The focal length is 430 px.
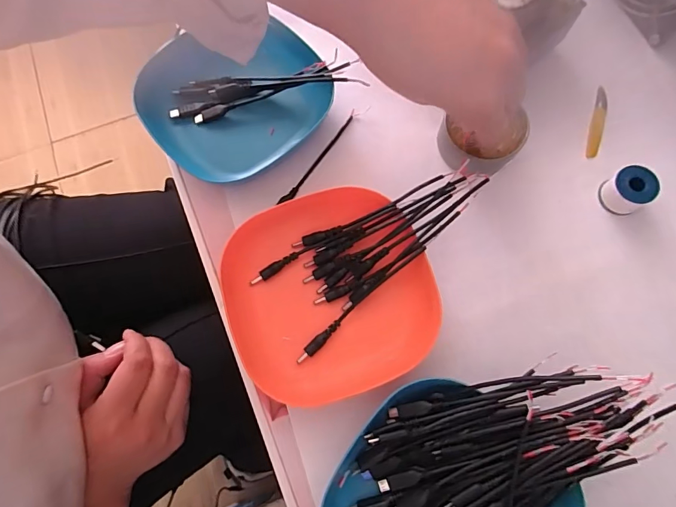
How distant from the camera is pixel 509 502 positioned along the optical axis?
25.6 centimetres

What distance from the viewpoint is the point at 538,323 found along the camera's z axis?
310mm

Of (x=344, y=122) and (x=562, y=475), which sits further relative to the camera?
(x=344, y=122)

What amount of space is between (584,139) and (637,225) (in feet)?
0.263

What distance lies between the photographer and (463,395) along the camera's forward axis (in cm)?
27.3

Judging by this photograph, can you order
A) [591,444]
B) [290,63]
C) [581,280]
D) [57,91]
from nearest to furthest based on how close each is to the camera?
[591,444] → [581,280] → [290,63] → [57,91]

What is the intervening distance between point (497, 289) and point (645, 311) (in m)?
0.104

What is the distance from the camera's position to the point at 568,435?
0.251 meters

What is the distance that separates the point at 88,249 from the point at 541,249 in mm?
378

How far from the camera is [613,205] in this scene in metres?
0.332

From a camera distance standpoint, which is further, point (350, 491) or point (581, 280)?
point (581, 280)

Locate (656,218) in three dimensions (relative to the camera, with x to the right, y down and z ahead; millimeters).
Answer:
(243, -27, 327)

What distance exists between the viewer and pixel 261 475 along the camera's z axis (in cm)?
66.8

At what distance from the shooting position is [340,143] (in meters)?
0.357

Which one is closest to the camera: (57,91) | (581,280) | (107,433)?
(107,433)

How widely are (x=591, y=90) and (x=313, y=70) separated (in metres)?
0.231

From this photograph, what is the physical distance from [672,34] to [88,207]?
548 mm

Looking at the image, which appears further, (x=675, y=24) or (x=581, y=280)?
(x=675, y=24)

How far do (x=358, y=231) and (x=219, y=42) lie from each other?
157 mm

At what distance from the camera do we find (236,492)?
73.3 centimetres

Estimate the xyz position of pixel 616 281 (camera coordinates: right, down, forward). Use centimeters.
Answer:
(20.4, 2.1, 31.4)

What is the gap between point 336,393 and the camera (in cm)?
27.6

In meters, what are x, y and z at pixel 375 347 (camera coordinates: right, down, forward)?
(0.026, 0.065, 0.297)
